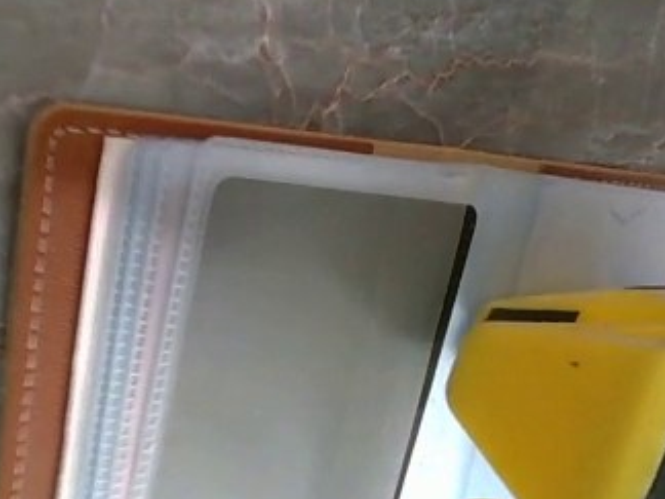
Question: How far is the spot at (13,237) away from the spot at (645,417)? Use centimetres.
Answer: It's about 9.0 cm.

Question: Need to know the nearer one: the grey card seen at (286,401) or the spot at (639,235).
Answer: The grey card seen at (286,401) is closer.

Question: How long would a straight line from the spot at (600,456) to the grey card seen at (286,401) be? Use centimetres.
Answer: roughly 5.1 cm

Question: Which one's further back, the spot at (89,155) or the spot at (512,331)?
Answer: I'd go with the spot at (512,331).

